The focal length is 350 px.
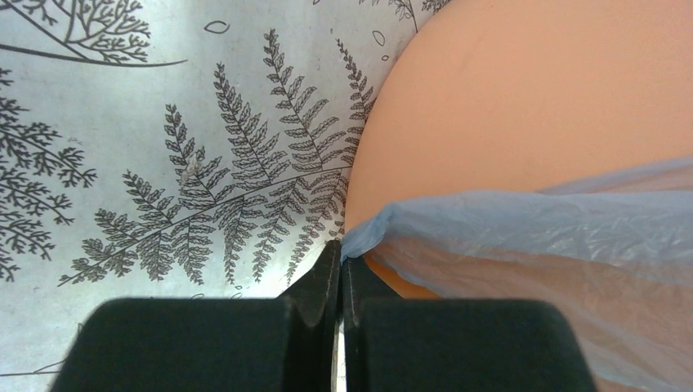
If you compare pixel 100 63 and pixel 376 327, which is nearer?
pixel 376 327

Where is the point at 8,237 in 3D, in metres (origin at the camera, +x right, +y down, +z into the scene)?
(-0.077, 0.008, 0.079)

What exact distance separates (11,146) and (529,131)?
0.146m

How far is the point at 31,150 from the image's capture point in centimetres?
7.6

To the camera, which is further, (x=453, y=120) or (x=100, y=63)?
(x=453, y=120)

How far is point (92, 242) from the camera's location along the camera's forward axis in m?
0.092

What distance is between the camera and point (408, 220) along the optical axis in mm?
132

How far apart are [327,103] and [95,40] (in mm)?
73

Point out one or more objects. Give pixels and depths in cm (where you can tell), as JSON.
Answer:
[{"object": "trash bag", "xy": [532, 229]}, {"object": "trash bin", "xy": [532, 91], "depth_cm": 12.5}]

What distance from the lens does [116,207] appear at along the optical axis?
0.305 ft

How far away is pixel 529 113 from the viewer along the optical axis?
0.125m

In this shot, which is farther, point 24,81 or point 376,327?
point 24,81

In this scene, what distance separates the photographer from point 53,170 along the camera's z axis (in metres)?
0.080

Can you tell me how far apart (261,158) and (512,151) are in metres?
0.090

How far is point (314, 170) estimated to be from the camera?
0.460 feet

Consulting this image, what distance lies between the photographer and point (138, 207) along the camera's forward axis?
97 mm

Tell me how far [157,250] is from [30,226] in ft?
0.101

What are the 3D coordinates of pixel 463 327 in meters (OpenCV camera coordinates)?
(0.011, 0.012, 0.033)
